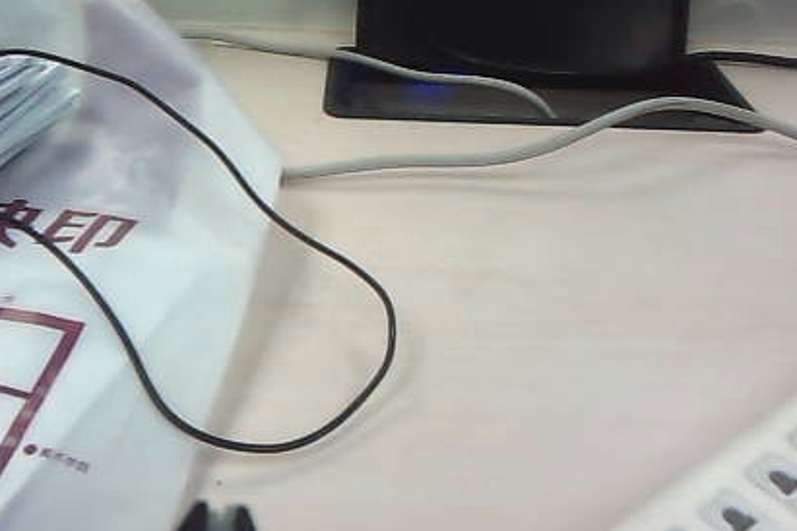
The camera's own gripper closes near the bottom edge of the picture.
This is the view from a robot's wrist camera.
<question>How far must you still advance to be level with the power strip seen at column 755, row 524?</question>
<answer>100 millimetres.</answer>
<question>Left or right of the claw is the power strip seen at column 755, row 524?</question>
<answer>Right.</answer>
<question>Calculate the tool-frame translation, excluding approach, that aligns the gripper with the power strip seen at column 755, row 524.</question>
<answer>Right: 130 millimetres, down: 122 millimetres.</answer>
